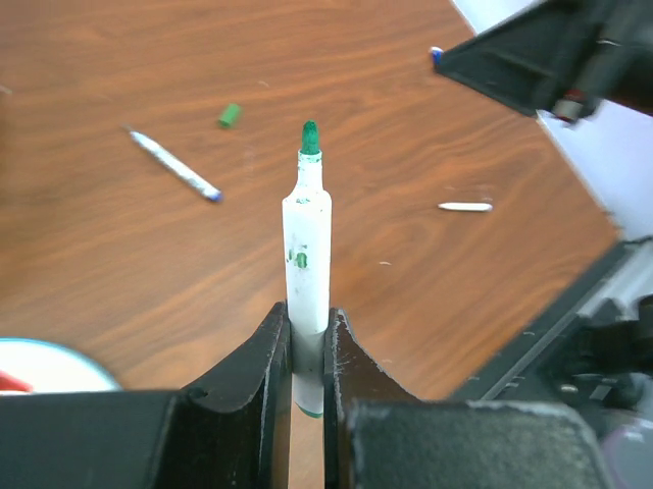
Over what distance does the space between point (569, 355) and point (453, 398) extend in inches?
7.45

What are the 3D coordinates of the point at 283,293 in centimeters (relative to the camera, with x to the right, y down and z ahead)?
(-5.1, 4.7, 40.8)

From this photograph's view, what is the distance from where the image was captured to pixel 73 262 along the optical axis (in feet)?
1.144

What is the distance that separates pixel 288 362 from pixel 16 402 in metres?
0.080

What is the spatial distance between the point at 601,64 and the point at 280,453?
25.1 centimetres

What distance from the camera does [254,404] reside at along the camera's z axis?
0.214 feet

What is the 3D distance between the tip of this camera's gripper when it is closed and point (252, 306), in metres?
0.257

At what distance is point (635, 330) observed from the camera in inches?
17.81

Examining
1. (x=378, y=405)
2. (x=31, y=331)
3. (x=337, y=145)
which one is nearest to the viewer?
(x=378, y=405)

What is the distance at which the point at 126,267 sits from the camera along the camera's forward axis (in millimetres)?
363

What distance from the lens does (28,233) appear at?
0.344 metres

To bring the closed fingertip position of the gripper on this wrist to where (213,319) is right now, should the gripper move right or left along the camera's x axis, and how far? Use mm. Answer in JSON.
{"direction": "left", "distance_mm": 104}

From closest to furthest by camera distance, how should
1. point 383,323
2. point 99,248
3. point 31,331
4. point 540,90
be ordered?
point 540,90
point 31,331
point 99,248
point 383,323

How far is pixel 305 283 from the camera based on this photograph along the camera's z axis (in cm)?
10.8

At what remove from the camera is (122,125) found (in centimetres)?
41.0

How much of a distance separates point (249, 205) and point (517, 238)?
0.380 metres

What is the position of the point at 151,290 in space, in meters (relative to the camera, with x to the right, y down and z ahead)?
(-0.167, 0.040, 0.364)

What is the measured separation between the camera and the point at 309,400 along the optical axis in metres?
0.131

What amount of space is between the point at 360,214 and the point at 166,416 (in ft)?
1.467

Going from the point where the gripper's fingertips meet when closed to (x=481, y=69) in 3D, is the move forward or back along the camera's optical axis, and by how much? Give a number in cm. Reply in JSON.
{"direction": "forward", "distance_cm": 10.4}

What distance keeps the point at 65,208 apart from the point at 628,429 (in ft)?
2.257

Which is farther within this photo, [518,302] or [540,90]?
[518,302]

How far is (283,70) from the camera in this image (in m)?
0.517

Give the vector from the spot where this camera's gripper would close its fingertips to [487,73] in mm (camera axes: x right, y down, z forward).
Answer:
(106, -135, 102)

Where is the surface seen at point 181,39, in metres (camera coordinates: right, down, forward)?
(-0.184, -0.252, 0.476)

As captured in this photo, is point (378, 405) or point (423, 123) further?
point (423, 123)

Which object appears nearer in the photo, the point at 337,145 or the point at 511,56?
the point at 511,56
